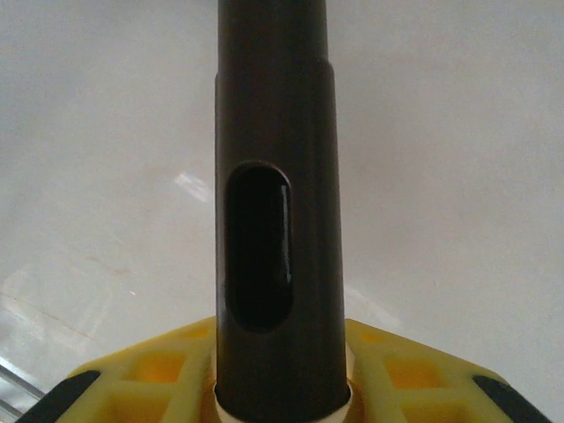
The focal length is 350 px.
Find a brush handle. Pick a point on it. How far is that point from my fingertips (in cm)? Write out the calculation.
Where the fingertips would meet: at (285, 335), depth ≈ 9.4 cm
Brush handle: at (276, 132), depth ≈ 6.1 cm
Ahead = object depth - fingertip depth = 6.1 - 9.4 = -3.3 cm
Right of the fingertips ≈ -0.2 cm
Down from the fingertips ≈ -4.8 cm
Distance = √(ahead² + right² + down²) = √((-3.3)² + (-0.2)² + (-4.8)²) = 5.8 cm
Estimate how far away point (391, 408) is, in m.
0.06
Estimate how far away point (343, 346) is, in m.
0.06
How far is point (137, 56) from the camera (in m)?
0.13
